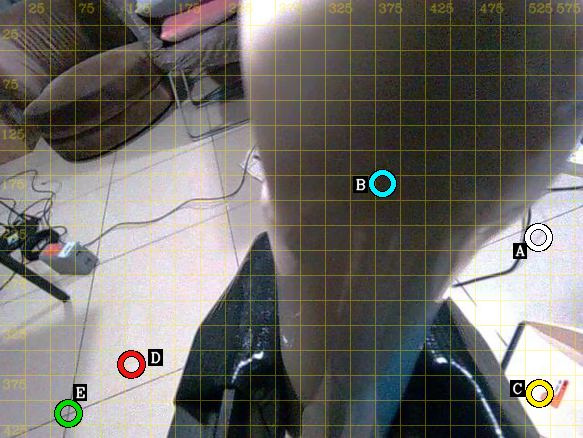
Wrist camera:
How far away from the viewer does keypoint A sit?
The depth is 91.8 centimeters.
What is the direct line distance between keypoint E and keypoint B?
Looks like 121.0 centimeters.
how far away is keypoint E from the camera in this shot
It's 96.4 centimeters away.
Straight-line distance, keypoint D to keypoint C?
Around 96.8 centimeters.
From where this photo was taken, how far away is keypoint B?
5.7 centimeters or so.
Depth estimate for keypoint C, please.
Somewhere near 70.3 centimeters.
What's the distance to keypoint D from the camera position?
Roughly 100.1 centimeters.
